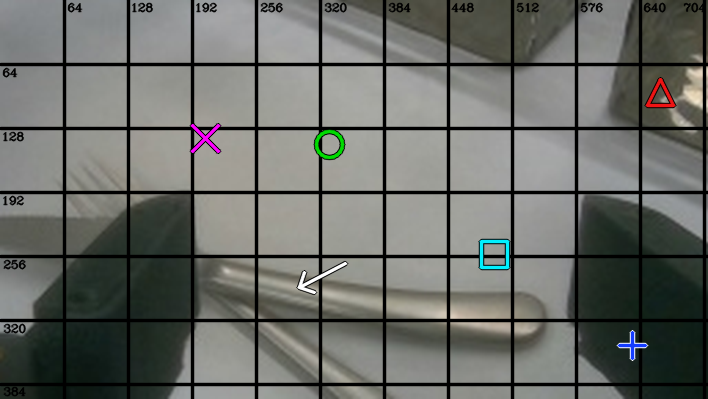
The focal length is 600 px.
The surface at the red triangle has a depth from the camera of twenty-two centimetres.
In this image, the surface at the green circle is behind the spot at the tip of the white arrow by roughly five centimetres.
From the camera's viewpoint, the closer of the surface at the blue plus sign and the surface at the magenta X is the surface at the blue plus sign.
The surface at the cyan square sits twenty-one centimetres from the camera.
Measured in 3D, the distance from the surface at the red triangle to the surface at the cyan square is eight centimetres.
